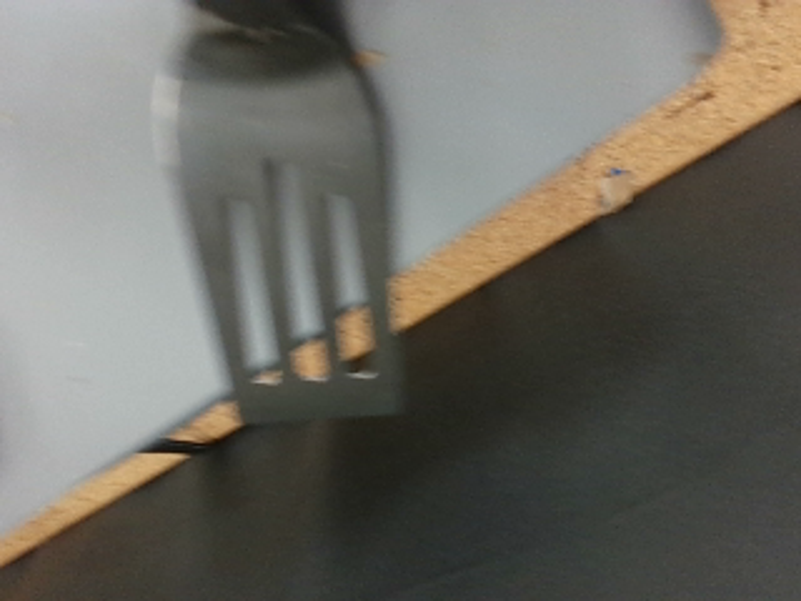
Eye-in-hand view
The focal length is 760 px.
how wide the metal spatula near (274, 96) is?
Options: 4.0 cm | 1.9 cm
4.0 cm
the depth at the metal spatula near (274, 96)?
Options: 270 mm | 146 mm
146 mm
